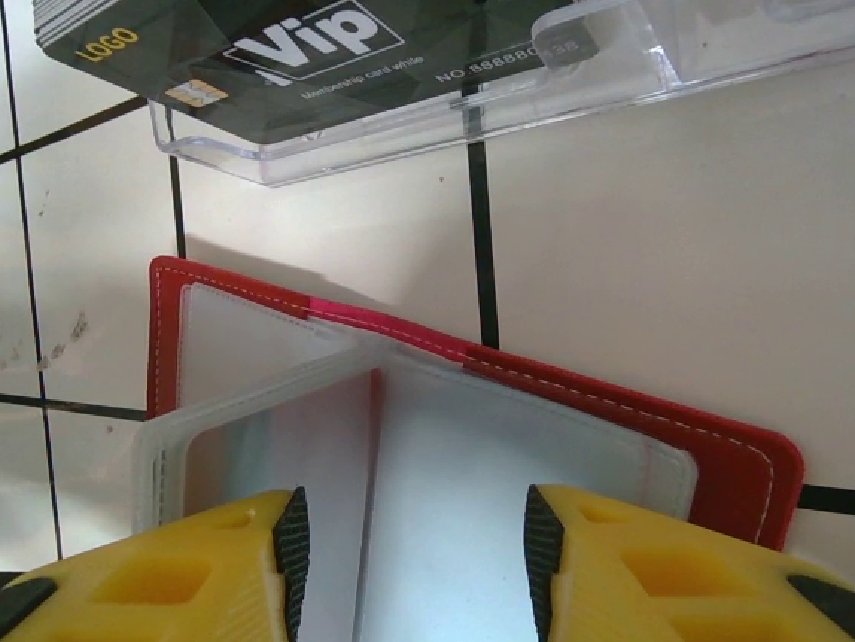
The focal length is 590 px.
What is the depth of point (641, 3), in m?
0.094
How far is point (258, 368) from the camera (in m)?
0.153
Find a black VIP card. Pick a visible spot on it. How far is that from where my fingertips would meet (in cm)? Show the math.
Where the fingertips would meet: at (416, 518), depth ≈ 9.3 cm
Black VIP card: at (331, 27), depth ≈ 9.5 cm
Ahead = object depth − fingertip depth = 9.5 − 9.3 = 0.2 cm
Right of the fingertips ≈ -1.4 cm
Down from the fingertips ≈ -7.9 cm
Distance = √(ahead² + right² + down²) = √(0.2² + (-1.4)² + (-7.9)²) = 8.0 cm
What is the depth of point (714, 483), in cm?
9.5
